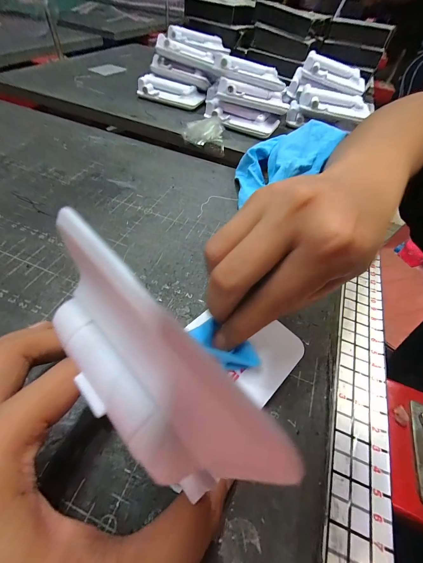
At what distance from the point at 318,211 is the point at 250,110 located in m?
0.333

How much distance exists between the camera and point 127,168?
0.910ft

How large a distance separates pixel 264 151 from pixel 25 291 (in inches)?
10.66

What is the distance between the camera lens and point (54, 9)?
68.3cm

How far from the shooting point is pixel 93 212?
227 mm

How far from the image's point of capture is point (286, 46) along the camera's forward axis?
1.456 ft

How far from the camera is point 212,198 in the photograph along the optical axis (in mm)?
258

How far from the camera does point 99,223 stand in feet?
0.720

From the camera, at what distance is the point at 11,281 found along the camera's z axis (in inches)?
6.90

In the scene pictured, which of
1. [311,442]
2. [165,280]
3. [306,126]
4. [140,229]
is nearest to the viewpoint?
[311,442]

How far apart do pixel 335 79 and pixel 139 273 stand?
460mm

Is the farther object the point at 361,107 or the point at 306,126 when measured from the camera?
the point at 361,107

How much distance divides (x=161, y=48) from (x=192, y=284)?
1.408 feet

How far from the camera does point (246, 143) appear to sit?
339 mm

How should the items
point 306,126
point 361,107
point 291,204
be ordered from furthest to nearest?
1. point 361,107
2. point 306,126
3. point 291,204

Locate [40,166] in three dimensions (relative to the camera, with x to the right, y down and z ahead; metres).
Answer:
(-0.188, -0.127, 0.264)

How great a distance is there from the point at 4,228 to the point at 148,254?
0.414 feet

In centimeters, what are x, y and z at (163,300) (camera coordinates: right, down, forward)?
(-3.5, 1.4, 17.8)

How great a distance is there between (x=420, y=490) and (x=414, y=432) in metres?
0.031

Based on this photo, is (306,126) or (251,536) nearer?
(251,536)

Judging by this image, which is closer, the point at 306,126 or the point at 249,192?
the point at 249,192

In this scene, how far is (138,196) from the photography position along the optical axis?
25.0 centimetres

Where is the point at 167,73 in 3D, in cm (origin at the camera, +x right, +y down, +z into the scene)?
(-7.3, -35.1, 40.4)
